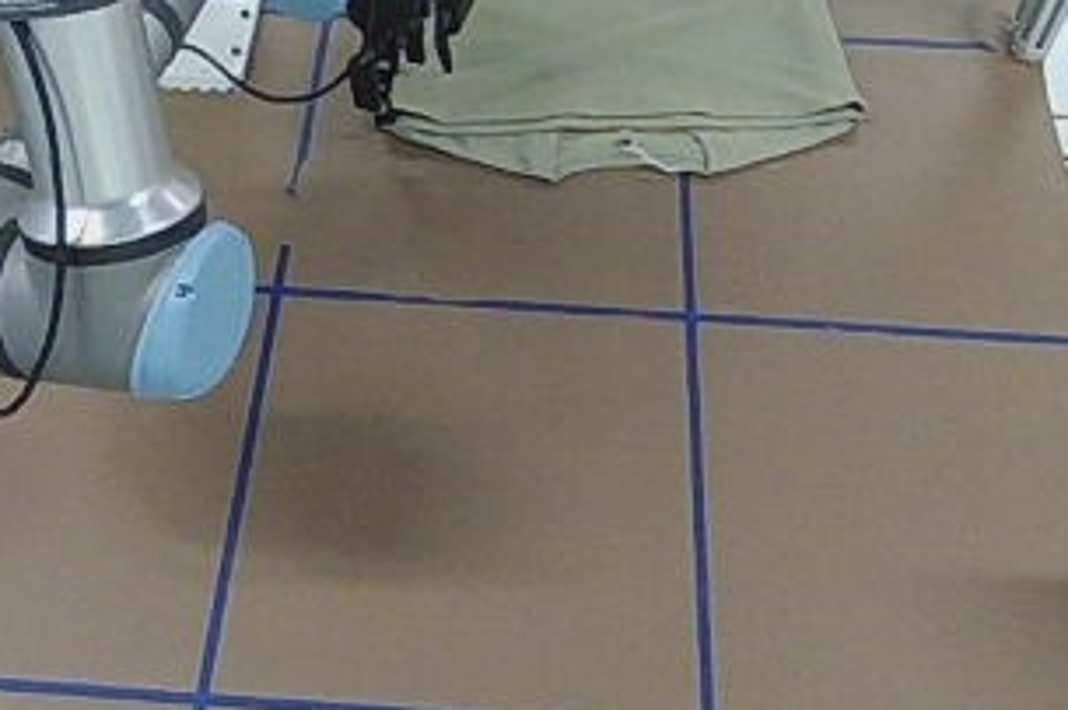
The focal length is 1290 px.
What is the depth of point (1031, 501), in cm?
112.3
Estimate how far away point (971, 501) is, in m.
1.122
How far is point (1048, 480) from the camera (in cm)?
113.7
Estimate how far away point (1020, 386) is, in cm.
119.2
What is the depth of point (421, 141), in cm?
135.7
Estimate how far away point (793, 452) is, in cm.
115.2
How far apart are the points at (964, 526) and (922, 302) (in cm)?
23.8
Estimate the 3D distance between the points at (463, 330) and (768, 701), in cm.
43.1
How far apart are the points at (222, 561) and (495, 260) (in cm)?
40.0
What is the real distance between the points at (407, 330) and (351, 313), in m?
0.058
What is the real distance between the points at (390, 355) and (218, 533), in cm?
23.3
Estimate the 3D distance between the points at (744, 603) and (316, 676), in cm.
35.5
